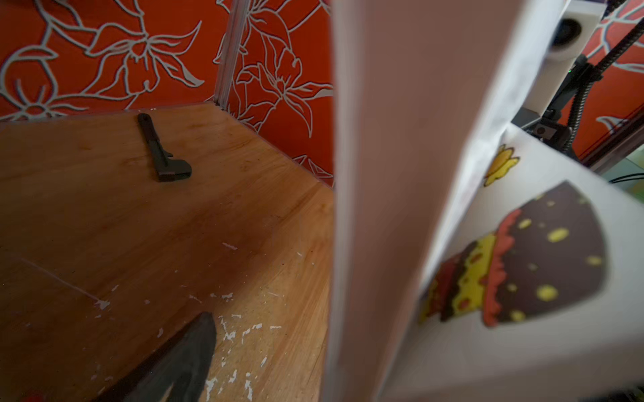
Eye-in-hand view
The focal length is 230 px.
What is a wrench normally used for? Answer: Turning nuts and bolts
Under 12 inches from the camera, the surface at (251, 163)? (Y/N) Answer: N
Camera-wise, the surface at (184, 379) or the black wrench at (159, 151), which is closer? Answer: the surface at (184, 379)
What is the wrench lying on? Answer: The wooden surface
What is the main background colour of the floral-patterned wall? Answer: Red-orange
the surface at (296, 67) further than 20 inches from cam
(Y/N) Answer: Y
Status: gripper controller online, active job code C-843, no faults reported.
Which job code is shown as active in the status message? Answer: The active job code is C-843.
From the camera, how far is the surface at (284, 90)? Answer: 29.7 inches
